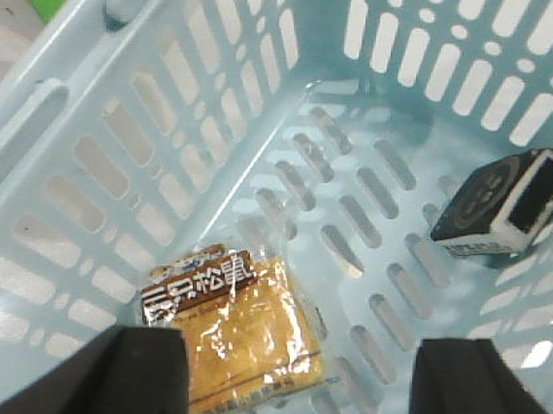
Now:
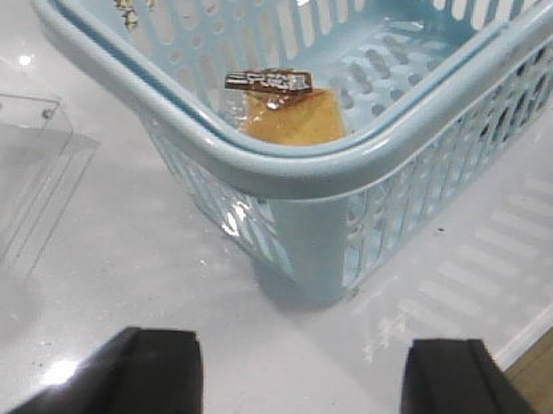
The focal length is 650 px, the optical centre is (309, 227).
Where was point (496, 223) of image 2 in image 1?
hidden
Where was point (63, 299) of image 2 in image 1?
out of view
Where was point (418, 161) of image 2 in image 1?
out of view
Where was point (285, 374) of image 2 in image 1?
out of view
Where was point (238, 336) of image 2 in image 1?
out of view
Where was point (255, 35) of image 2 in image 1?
[158, 202]
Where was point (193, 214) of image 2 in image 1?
out of view
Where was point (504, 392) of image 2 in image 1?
on the gripper
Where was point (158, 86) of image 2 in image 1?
out of view
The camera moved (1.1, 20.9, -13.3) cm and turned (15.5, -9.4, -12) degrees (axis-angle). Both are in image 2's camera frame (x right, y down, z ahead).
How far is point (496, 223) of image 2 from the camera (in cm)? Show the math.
Match in image 1: hidden, so can't triangulate
Depth ≈ 45.0 cm
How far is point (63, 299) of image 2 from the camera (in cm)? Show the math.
Match in image 1: out of view, so can't triangulate
Depth ≈ 44.4 cm
